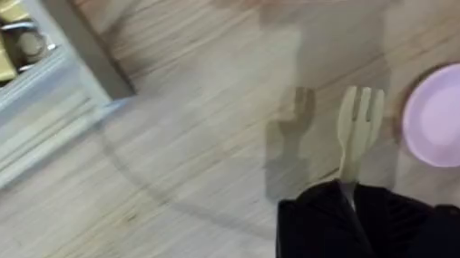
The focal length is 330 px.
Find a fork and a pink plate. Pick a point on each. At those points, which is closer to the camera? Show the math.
Fork: at (361, 113), depth ≈ 19.6 cm
Pink plate: at (458, 103), depth ≈ 25.4 cm
Compare the depths: 19.6 < 25.4
Closer: fork
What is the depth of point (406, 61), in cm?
24.9
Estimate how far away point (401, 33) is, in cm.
24.3
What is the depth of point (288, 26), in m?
0.240
